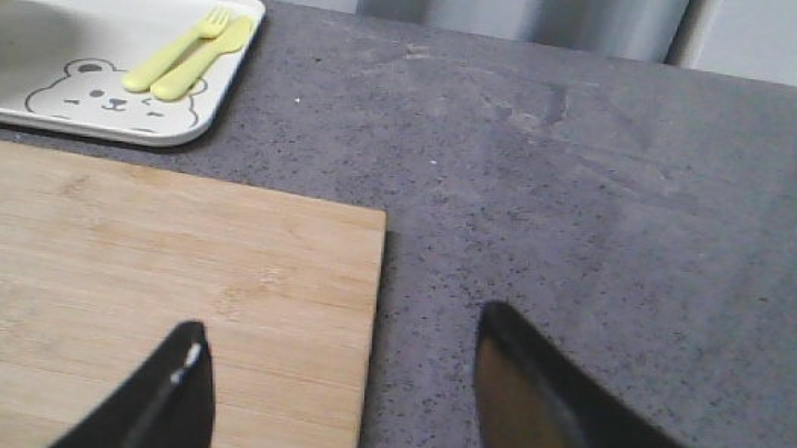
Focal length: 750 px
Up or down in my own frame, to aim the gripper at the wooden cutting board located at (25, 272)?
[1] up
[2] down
[2] down
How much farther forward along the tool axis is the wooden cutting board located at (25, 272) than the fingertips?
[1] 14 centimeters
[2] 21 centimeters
[2] 21 centimeters
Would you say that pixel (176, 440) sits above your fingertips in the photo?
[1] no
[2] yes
[1] no
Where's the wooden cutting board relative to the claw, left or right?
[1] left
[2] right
[1] left
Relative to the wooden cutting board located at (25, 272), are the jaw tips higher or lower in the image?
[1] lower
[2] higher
[1] lower
